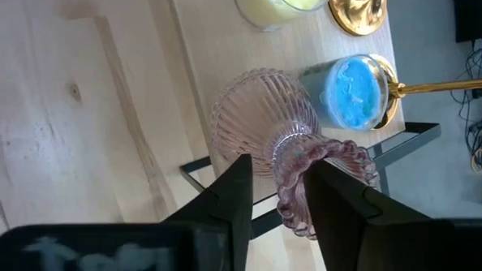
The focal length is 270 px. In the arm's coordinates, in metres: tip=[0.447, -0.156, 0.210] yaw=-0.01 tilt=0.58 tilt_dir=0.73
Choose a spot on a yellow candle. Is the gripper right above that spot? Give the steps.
Yellow candle: at (274, 0)
Spot straight below the gripper: (185, 143)
Offset right in the image ≈ 0.016 m
Offset up in the image ≈ 0.089 m
Image right, in the arm's axes = (cos(yaw), sin(yaw)) = (cos(-0.01), sin(-0.01)) = (1.000, -0.010)
Image up, in the arm's axes = (-sin(yaw), cos(yaw)) = (0.010, 1.000)
Move = offset right × image right + offset up × image up = 0.016 × (1.000, -0.010) + 0.089 × (0.010, 1.000) = (0.017, 0.089) m
New position = tip + move = (0.447, -0.156) + (0.017, 0.089) = (0.464, -0.067) m
Length of the move = √(0.017² + 0.089²) = 0.091 m
Lined up (within 0.02 m)? 0.091 ≥ 0.02, so no
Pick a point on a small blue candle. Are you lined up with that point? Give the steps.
Small blue candle: at (342, 83)
Spot straight below the gripper: (185, 143)
Offset right in the image ≈ 0.070 m
Offset up in the image ≈ 0.047 m
Image right, in the arm's axes = (cos(yaw), sin(yaw)) = (cos(-0.01), sin(-0.01)) = (1.000, -0.010)
Image up, in the arm's axes = (-sin(yaw), cos(yaw)) = (0.010, 1.000)
Move = offset right × image right + offset up × image up = 0.070 × (1.000, -0.010) + 0.047 × (0.010, 1.000) = (0.070, 0.046) m
New position = tip + move = (0.447, -0.156) + (0.070, 0.046) = (0.517, -0.110) m
Length of the move = √(0.070² + 0.046²) = 0.084 m
Lined up (within 0.02 m)? 0.084 ≥ 0.02, so no
